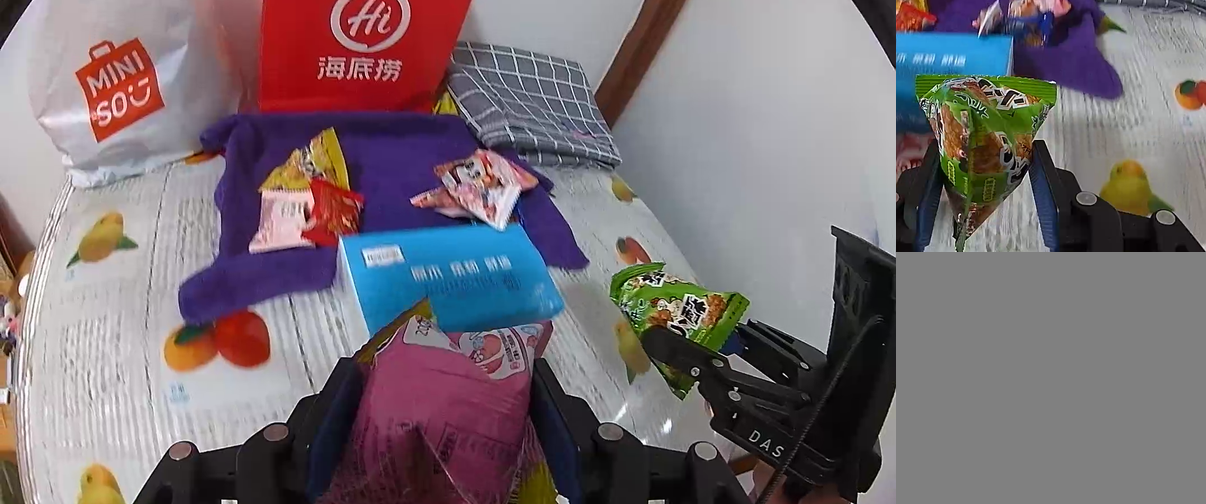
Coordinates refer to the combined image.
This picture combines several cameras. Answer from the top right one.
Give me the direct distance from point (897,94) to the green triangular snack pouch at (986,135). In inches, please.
6.2 inches
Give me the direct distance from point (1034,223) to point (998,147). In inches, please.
5.7 inches
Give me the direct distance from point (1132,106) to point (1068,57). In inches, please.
3.5 inches
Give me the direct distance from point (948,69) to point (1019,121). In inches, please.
5.5 inches
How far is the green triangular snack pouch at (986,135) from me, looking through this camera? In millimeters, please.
85 millimeters
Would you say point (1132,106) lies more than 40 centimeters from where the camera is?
no
